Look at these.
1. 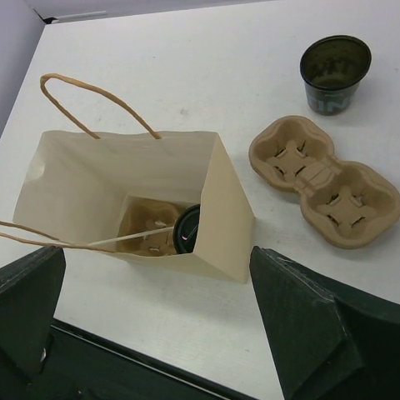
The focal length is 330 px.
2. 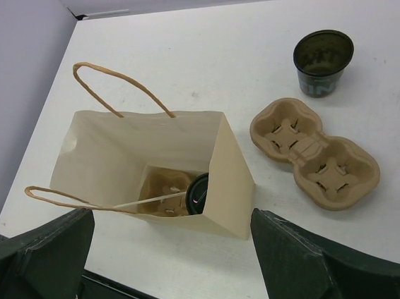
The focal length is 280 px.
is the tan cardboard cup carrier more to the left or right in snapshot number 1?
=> left
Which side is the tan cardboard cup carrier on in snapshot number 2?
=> left
